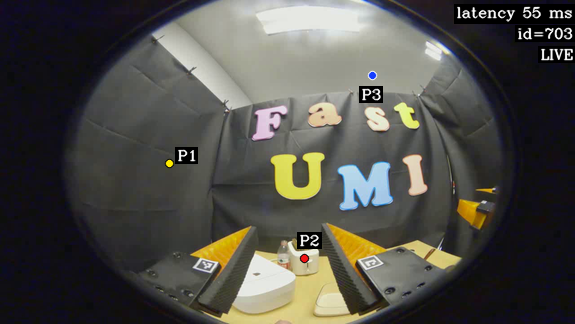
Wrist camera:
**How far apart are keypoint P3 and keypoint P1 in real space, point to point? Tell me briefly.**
Roughly 3114 millimeters.

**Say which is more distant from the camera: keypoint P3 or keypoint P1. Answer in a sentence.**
Keypoint P3, it's more distant.

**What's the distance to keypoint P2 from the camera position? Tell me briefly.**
Roughly 548 millimeters from the viewpoint.

